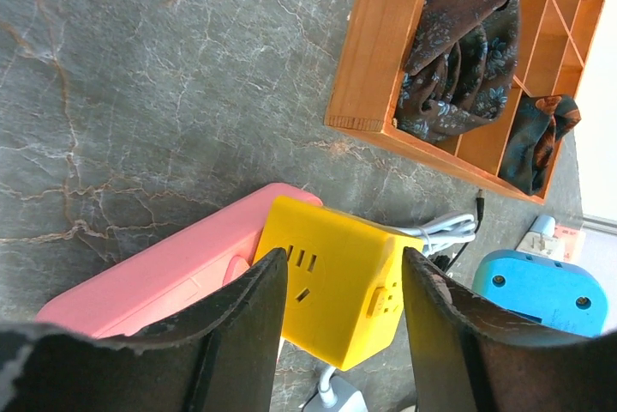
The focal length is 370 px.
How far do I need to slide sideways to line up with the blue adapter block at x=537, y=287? Right by 88 mm
